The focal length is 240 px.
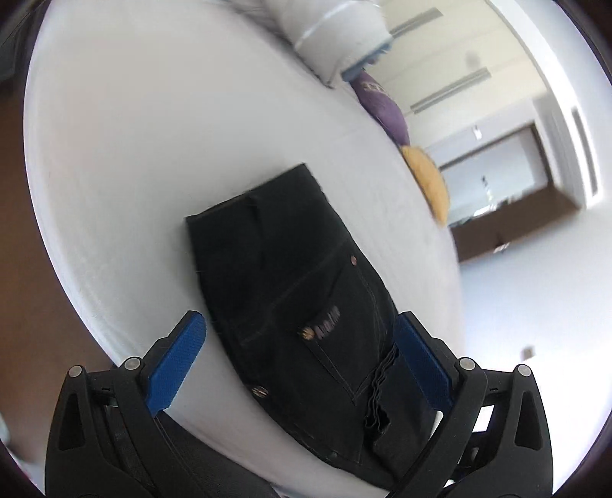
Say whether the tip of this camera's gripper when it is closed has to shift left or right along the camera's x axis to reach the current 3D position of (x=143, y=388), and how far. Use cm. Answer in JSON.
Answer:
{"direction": "left", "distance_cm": 5.0}

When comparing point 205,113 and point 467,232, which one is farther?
point 467,232

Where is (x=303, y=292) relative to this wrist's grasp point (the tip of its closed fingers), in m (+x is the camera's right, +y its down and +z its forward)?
(0.003, 0.009, 0.126)

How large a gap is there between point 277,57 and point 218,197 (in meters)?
0.556

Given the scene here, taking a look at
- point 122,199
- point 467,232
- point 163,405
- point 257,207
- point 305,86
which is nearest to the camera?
point 163,405

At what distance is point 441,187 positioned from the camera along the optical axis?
1109 millimetres

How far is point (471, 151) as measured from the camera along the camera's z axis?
2.065m

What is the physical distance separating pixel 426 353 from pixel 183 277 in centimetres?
18.8

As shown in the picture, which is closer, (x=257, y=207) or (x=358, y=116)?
(x=257, y=207)

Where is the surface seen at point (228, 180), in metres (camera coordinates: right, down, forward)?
(-0.085, -0.083, 0.262)

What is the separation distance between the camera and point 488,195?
2597mm

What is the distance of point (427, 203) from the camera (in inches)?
42.49

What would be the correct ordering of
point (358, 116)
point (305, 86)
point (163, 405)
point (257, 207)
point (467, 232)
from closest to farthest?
point (163, 405)
point (257, 207)
point (305, 86)
point (358, 116)
point (467, 232)

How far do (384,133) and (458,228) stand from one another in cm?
233.5

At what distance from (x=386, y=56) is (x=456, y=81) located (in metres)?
0.720

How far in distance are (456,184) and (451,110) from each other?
4.761ft

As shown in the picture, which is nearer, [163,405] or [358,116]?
[163,405]

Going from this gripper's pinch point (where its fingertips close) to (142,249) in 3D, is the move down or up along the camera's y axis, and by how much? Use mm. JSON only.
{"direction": "up", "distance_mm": 36}

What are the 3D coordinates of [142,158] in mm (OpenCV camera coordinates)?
(-158, -94, 187)

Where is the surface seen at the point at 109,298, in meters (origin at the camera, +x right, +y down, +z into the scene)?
(-0.145, 0.035, 0.134)

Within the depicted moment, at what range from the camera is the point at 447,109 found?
1.610 m

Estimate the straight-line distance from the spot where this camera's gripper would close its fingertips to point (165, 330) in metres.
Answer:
0.114

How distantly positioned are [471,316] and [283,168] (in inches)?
79.52

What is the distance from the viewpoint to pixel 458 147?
6.863ft

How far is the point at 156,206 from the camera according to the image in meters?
0.187

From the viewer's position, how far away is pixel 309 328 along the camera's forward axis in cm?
24.3

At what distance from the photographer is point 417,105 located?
1.748 metres
